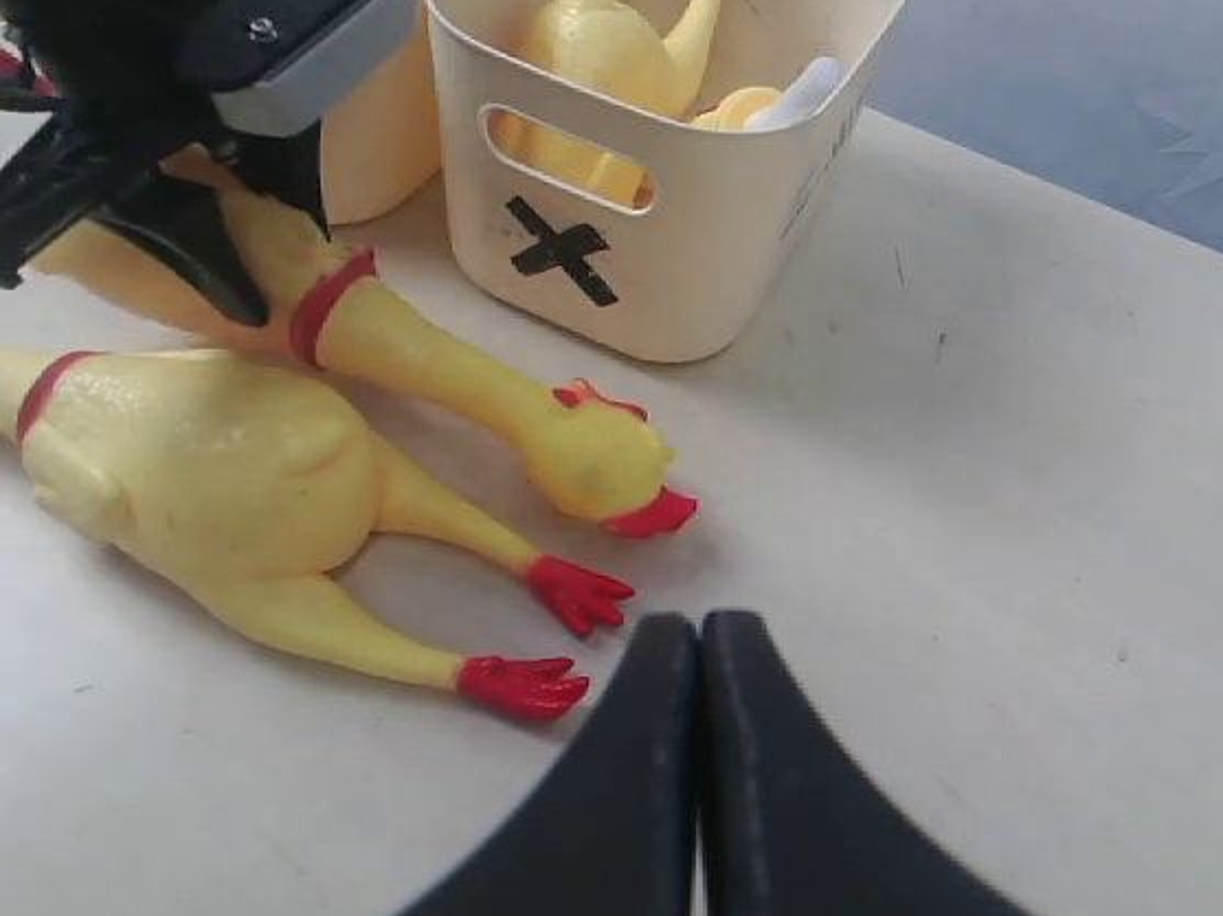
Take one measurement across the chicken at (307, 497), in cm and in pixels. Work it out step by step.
True span ≈ 8.4 cm
Endpoints: (229, 623), (359, 414)
Span in pixels = √((359 − 229)² + (623 − 414)²) = 246 px
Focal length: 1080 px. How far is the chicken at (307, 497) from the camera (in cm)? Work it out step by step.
Depth = focal length × true span ÷ span in pixels = 1080 × 8.4 ÷ 246 = 36.9 cm
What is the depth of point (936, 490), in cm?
49.9
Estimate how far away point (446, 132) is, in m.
0.470
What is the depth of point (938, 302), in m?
0.591
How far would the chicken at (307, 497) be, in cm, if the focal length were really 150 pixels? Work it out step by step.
Depth = focal length × true span ÷ span in pixels = 150 × 8.4 ÷ 246 = 5.1 cm
